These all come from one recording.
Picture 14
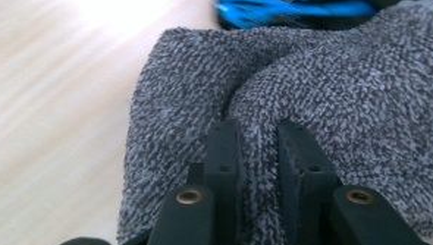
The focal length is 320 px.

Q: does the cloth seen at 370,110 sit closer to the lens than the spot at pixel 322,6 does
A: yes
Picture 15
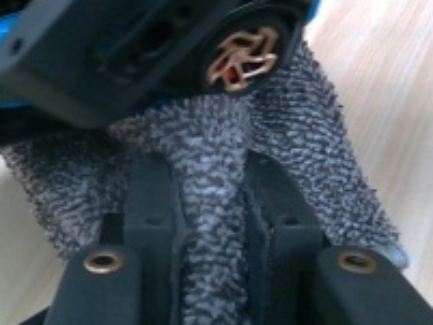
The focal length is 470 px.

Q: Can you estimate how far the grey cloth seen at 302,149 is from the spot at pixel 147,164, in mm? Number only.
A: 33
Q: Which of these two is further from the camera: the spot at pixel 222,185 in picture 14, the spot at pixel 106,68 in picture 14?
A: spot at pixel 106,68 in picture 14
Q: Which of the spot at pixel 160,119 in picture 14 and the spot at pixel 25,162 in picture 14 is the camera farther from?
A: spot at pixel 25,162 in picture 14
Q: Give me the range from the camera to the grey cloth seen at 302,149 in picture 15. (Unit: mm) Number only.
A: 102
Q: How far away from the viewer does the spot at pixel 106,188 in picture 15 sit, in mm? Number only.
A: 98
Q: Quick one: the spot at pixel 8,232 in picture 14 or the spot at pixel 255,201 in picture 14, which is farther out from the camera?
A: spot at pixel 8,232 in picture 14
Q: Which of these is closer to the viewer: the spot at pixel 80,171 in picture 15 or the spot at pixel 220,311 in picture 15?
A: spot at pixel 220,311 in picture 15
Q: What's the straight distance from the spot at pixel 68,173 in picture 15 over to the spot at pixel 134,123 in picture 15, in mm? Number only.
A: 20
